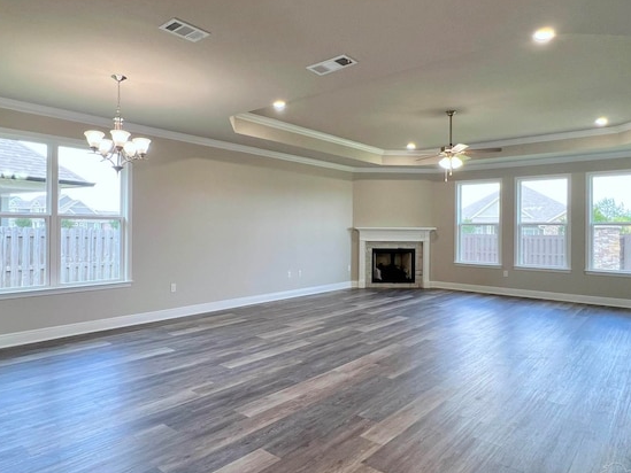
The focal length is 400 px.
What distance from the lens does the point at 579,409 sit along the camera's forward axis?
125 inches

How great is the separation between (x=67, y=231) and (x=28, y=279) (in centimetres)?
71

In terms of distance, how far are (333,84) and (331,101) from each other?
1219mm

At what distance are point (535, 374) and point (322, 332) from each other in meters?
2.41

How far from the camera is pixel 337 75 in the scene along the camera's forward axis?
3.71m

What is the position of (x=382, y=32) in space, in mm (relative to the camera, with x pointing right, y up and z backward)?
(478, 1472, -2866)

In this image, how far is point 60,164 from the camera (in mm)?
4854

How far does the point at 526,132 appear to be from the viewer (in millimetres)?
7031

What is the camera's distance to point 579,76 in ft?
14.3

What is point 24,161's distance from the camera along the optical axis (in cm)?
457

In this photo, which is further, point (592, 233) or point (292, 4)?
point (592, 233)

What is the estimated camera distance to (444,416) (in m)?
3.00

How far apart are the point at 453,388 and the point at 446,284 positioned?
6160 millimetres

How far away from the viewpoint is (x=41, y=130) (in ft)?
15.2

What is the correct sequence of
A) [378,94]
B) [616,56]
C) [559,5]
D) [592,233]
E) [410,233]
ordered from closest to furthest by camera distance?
[559,5], [616,56], [378,94], [592,233], [410,233]

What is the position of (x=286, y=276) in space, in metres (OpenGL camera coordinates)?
(-0.57, -0.77, -7.82)

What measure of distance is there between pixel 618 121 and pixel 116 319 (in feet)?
26.1

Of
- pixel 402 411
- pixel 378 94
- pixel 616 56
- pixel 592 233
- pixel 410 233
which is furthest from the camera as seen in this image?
pixel 410 233

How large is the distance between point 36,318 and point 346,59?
14.9 ft

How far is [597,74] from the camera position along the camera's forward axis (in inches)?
169

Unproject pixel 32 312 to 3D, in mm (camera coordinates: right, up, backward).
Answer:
(-3349, -904, -4590)

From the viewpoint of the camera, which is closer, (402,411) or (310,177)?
(402,411)

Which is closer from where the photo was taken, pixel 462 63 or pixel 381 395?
pixel 381 395
